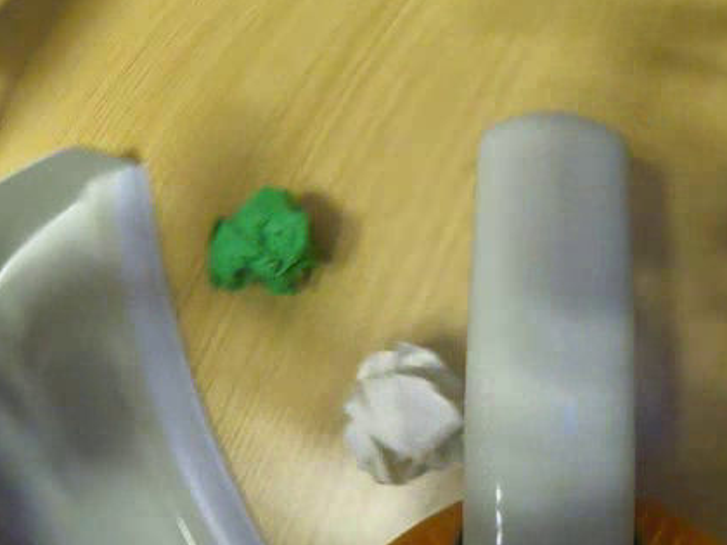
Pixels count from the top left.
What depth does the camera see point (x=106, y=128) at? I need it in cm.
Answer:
around 23.6 centimetres
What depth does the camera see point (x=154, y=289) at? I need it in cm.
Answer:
around 20.0 centimetres
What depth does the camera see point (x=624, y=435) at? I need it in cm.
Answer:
around 10.1 centimetres
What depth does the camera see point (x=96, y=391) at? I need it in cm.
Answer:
around 20.1 centimetres
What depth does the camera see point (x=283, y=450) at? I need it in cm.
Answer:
around 16.8 centimetres
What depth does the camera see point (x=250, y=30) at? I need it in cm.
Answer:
around 22.3 centimetres
